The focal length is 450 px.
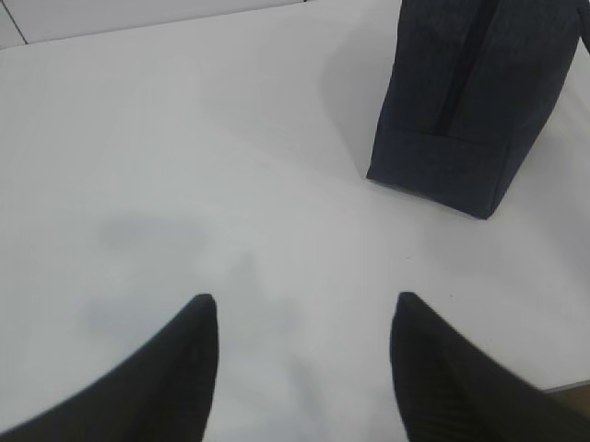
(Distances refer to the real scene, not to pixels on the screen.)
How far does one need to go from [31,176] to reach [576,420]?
1.891 ft

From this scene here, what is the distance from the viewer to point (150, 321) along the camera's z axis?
40.0 cm

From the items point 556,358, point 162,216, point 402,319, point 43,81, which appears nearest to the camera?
point 402,319

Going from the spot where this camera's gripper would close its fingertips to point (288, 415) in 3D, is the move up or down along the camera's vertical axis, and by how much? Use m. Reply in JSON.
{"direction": "down", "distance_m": 0.125}

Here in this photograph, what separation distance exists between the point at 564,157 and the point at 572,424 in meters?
0.463

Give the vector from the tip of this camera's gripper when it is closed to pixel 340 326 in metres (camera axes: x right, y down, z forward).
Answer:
(0.036, 0.069, 0.258)

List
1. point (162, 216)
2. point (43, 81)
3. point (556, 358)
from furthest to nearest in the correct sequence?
point (43, 81) → point (162, 216) → point (556, 358)

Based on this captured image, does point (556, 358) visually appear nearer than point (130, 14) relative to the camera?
Yes

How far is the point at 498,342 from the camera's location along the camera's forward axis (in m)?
0.357

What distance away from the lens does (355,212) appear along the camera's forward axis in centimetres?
44.8

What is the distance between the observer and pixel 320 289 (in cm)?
40.0

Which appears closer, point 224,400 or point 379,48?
point 224,400

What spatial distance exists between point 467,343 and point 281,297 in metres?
0.317

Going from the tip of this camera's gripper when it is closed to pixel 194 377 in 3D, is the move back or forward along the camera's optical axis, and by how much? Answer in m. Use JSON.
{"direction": "back", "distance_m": 0.024}

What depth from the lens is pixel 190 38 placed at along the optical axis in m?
0.671

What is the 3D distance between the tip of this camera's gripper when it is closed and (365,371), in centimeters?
25.8

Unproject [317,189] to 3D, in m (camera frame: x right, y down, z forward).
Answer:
(0.023, -0.018, 0.471)

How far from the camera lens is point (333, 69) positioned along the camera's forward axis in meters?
0.588

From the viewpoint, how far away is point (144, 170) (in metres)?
0.514

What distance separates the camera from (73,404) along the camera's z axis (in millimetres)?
71

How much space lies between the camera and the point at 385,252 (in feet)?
1.365

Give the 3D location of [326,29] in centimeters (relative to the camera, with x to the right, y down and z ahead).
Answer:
(4.5, -25.1, 64.5)

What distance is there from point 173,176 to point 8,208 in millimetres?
180

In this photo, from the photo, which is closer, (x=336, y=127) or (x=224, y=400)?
(x=224, y=400)

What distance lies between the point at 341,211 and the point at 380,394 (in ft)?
0.572

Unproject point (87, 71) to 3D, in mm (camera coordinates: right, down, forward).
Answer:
(-292, -190, 643)

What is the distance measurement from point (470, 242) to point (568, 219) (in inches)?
3.60
